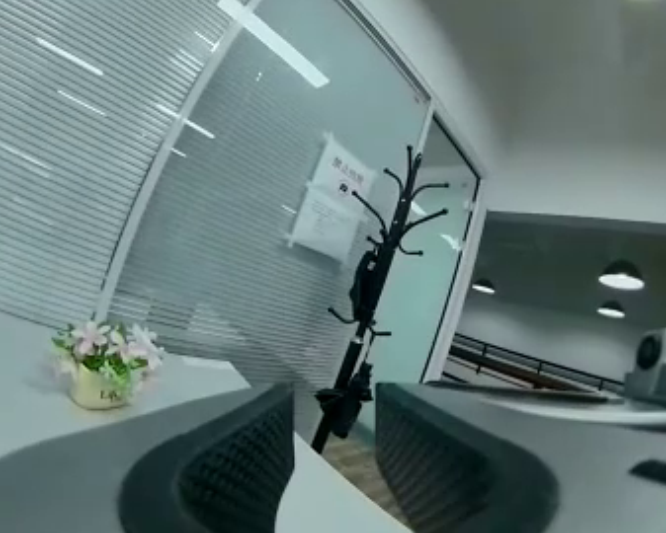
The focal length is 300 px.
Along the camera's viewing axis, the spot at (x=467, y=151) is 1.85 meters out.
In camera coordinates, the spot at (x=236, y=374) has a depth of 0.94 meters.
Checking the spot at (x=499, y=76) against the spot at (x=303, y=306), the farther from the camera turns out to be the spot at (x=499, y=76).
Measured from the camera, the farther of the spot at (x=392, y=131) and the spot at (x=457, y=174) is the spot at (x=457, y=174).
The spot at (x=605, y=218) appears at a camera distance of 1.51 meters.
Taking depth into account, the spot at (x=605, y=218) and the spot at (x=236, y=374) are 2.25 meters apart.
